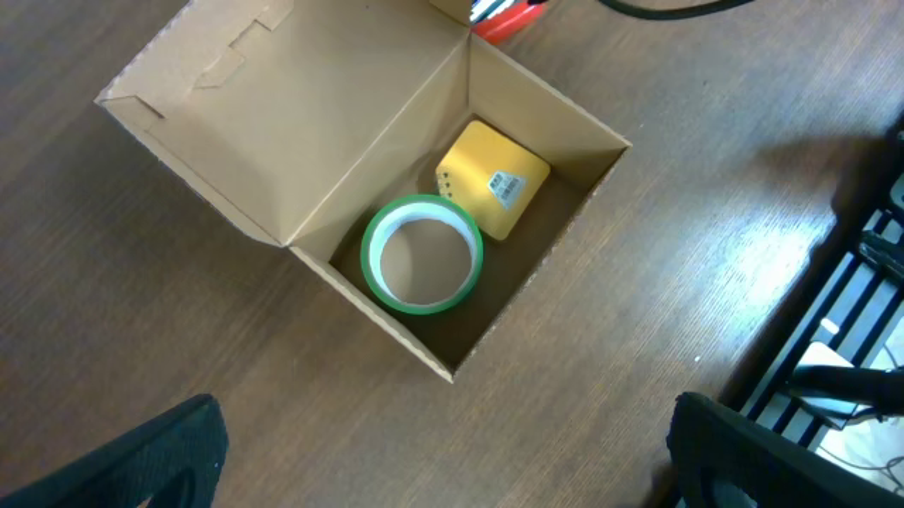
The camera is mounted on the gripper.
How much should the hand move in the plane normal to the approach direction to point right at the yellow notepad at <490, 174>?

Right by 3.1 centimetres, down by 3.5 centimetres.

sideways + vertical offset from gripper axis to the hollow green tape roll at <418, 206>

Left by 2.5 centimetres, down by 4.5 centimetres.

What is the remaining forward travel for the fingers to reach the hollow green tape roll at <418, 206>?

25.0 centimetres.

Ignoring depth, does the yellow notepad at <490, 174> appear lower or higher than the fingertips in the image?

Higher.

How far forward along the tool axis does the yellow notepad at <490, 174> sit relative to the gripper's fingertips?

30.1 centimetres.

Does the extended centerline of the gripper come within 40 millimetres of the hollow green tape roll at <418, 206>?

No.

